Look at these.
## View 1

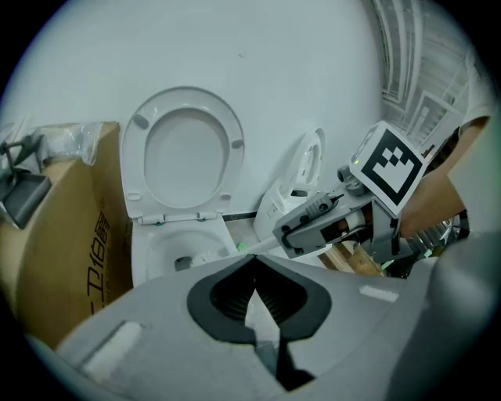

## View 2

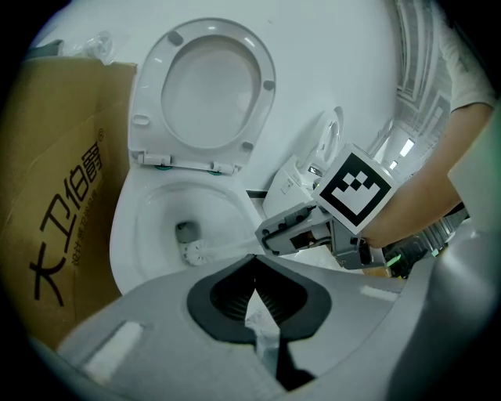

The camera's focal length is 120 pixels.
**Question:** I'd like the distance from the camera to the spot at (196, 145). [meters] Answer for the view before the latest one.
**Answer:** 0.301

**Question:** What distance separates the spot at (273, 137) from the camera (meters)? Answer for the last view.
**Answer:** 0.691

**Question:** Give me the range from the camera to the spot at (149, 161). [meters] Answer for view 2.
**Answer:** 0.244

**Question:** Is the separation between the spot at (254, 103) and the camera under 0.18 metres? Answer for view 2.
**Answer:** No

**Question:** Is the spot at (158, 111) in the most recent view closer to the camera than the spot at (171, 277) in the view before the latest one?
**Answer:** No

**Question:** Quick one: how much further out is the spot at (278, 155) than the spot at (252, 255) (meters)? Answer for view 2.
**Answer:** 0.728

